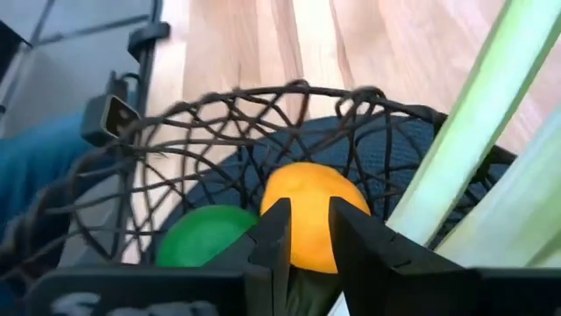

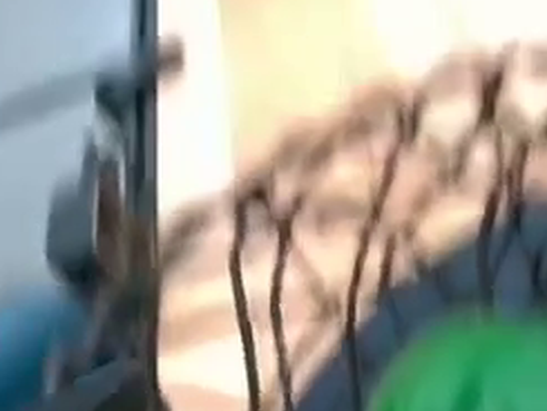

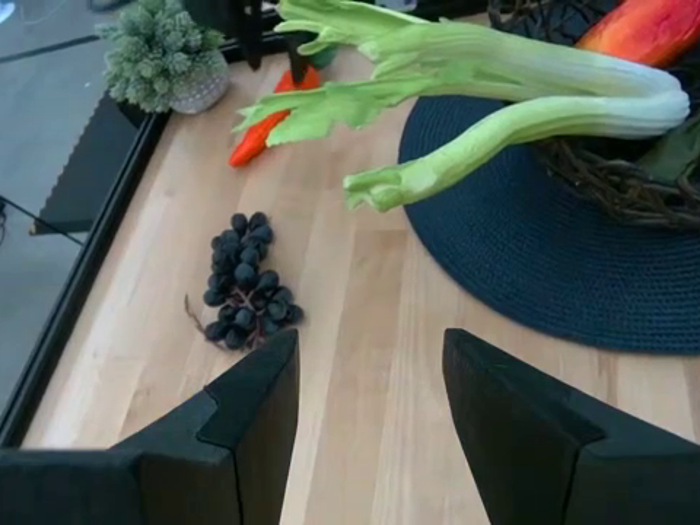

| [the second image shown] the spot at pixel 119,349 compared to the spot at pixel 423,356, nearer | spot at pixel 423,356 |
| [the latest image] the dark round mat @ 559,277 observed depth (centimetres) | 35.1 |
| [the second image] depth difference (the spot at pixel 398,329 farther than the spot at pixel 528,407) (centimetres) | 10.9 |
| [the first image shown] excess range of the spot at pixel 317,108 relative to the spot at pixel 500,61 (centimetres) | 17.7 |
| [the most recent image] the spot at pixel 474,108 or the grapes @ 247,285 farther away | spot at pixel 474,108 |
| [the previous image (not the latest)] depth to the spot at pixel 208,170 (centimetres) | 37.6 |
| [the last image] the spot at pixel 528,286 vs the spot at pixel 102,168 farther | spot at pixel 102,168 |
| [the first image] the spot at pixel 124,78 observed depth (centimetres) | 31.1 |
